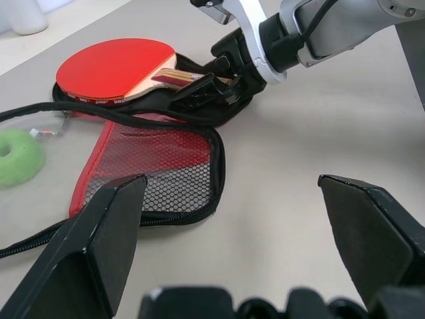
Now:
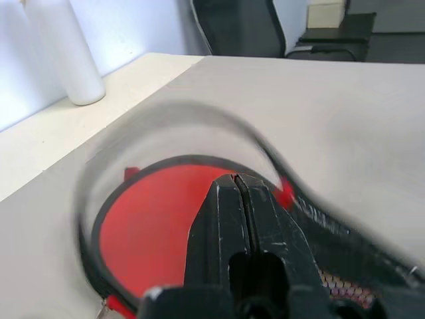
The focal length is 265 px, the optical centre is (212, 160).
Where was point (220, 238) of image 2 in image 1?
on the gripper
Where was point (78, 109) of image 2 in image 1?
[23, 37]
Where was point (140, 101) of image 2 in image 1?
[81, 28]
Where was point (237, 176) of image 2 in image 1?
on the gripper
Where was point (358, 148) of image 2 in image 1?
hidden
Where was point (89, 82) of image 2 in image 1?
[29, 11]
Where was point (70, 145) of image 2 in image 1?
[20, 59]
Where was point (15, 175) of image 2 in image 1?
out of view
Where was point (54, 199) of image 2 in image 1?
[16, 87]
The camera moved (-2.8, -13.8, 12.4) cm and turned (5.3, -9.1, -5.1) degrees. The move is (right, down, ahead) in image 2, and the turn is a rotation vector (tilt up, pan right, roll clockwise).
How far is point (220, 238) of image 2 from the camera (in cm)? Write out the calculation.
Match in image 1: it moves with the camera, so can't triangulate
Estimated depth ≈ 6.0 cm
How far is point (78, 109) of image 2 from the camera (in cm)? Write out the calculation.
Match in image 1: (23, 37)
Lens distortion: small
Corrected for the turn = (23, 37) rotated by (-5.3, 9.1, 5.1) degrees = (95, 62)
Parallax in y = 62 - 109 = -47 px
Pixels from centre = 62 - 160 = -98 px
Depth = (focal length * move down - pixels from centre * move ahead) / parallax = (265 * (-13.8) - (-98) * 12.4) / (-47) = (-3657 - (-1215.2)) / (-47) = -2441.8 / (-47) = 52.0 cm
